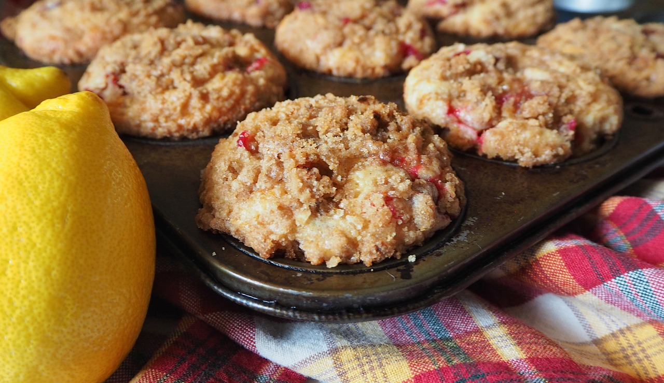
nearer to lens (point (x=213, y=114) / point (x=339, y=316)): point (x=339, y=316)
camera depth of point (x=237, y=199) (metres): 0.210
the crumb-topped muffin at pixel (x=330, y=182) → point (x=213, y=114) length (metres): 0.068
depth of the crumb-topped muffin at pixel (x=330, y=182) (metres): 0.205
